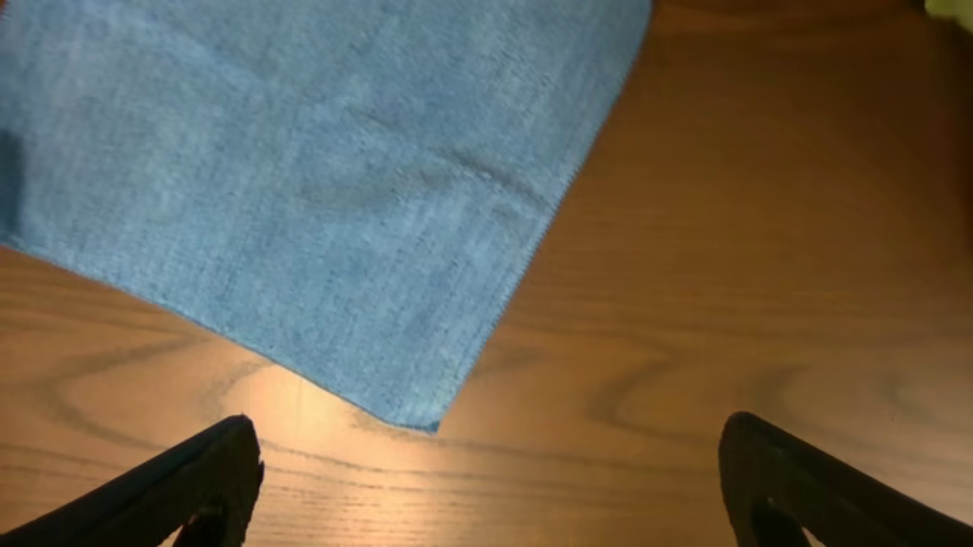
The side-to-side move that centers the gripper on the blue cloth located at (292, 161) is 11 centimeters to the left.
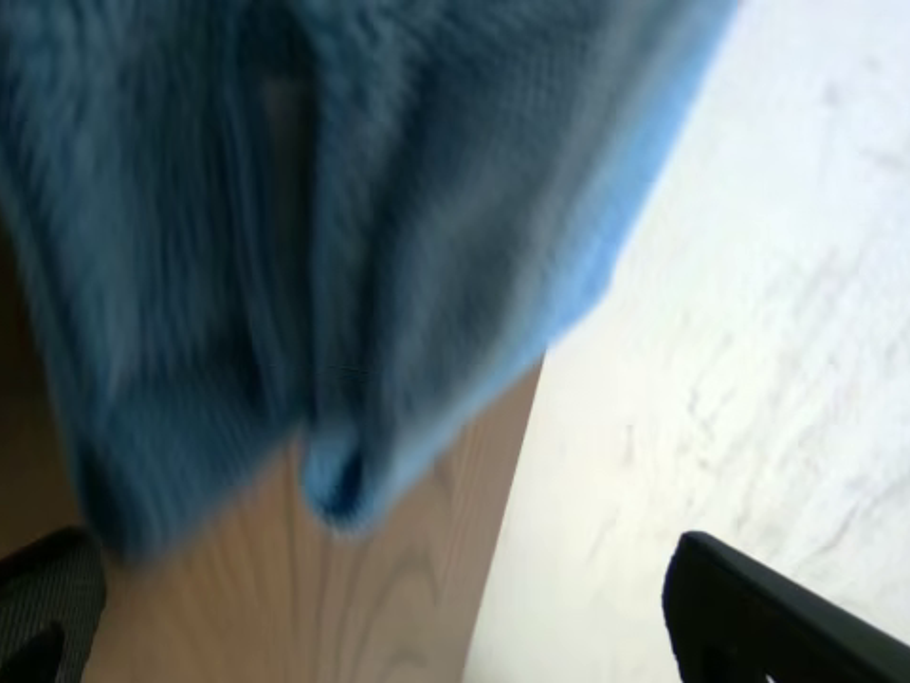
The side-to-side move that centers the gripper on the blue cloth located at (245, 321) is 2 centimeters to the left.
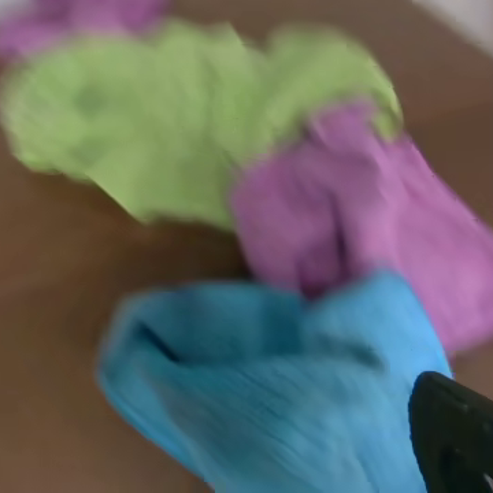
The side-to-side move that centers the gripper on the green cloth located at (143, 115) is 4 centimeters to the left.
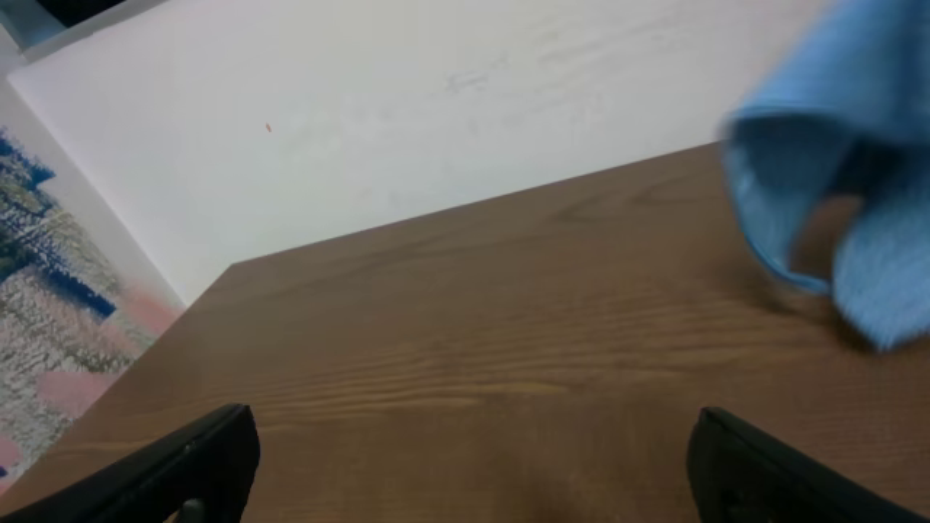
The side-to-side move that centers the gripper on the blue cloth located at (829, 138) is 19 centimeters to the right.
